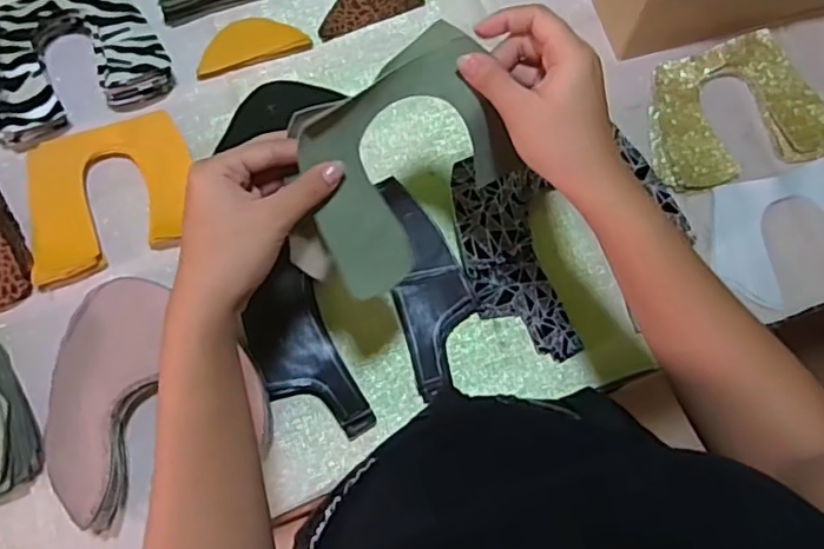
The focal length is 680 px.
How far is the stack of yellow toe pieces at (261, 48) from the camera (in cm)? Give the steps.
Edges: (196, 71), (311, 38)
Actual size ≈ 11.6 cm
Apparent size = sqrt((311 - 196)^2 + (71 - 38)^2) = 120 px
Distance = focal length * actual size / apparent size = 680 * 11.6 / 120 = 65.7 cm
